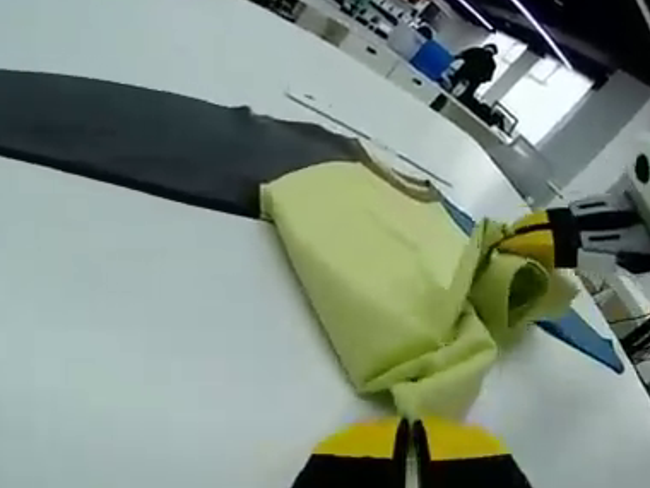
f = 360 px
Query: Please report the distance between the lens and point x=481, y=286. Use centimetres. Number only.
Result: 22.6
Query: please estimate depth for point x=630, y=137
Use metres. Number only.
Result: 3.021
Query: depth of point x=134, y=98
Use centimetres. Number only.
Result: 24.1
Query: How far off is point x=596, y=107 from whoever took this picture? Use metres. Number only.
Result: 3.354
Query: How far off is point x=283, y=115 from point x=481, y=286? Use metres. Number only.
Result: 0.263
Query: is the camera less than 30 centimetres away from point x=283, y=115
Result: no
